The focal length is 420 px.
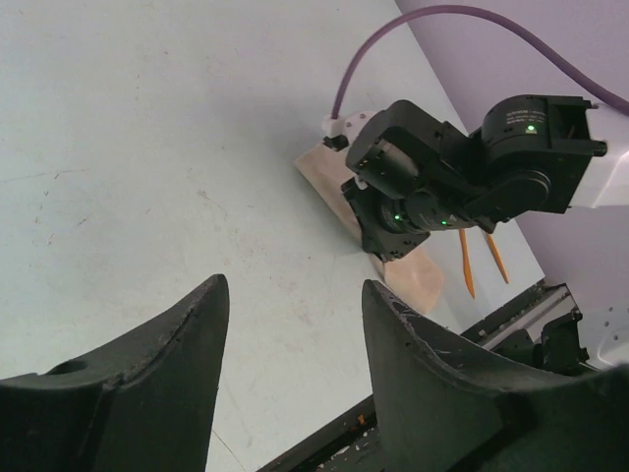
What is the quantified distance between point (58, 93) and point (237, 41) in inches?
10.04

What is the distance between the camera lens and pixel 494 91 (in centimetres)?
83.2

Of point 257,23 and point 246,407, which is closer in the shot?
point 246,407

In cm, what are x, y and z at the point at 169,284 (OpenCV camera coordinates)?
(-13.5, 4.5, 38.6)

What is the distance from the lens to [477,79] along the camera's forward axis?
33.50 inches

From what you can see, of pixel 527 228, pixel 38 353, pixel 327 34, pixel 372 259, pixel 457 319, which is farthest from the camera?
pixel 527 228

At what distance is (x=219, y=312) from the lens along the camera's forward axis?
13.0 centimetres

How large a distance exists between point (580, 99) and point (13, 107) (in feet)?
1.528

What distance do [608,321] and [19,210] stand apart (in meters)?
0.588

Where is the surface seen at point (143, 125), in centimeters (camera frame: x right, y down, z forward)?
(-18.0, -11.6, 43.5)

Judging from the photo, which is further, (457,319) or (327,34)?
(327,34)

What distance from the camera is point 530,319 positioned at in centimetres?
70.9

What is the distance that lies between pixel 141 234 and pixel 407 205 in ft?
0.807

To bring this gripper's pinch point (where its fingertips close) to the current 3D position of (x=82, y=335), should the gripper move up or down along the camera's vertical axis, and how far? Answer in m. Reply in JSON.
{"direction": "down", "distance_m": 0.062}

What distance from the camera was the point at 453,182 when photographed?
1.084ft

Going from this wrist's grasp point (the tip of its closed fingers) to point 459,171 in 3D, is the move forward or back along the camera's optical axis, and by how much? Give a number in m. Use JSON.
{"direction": "forward", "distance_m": 0.180}

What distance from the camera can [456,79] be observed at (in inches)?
34.70

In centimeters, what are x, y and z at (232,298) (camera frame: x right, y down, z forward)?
(-8.2, 6.2, 41.8)

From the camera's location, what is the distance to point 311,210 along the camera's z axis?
1.718 ft

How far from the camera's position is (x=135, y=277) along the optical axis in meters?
0.370

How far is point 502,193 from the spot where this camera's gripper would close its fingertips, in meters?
0.218

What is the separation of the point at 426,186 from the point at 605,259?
0.602 m

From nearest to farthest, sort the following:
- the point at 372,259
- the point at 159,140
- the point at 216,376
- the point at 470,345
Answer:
the point at 470,345, the point at 216,376, the point at 159,140, the point at 372,259

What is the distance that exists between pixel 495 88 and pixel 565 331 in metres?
0.512

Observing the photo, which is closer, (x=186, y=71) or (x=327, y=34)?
(x=186, y=71)

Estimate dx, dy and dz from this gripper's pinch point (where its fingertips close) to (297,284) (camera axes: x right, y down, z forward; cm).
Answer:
(-1.2, 3.6, 32.0)

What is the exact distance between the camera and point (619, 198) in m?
0.301
